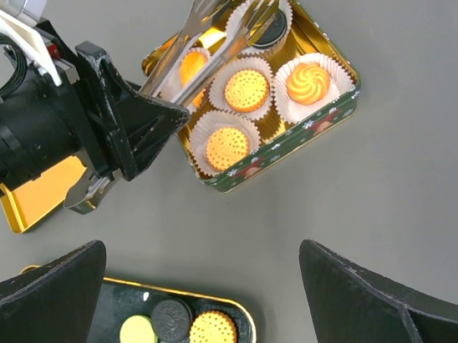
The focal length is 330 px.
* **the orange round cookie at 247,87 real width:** 48 mm
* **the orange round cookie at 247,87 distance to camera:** 352 mm
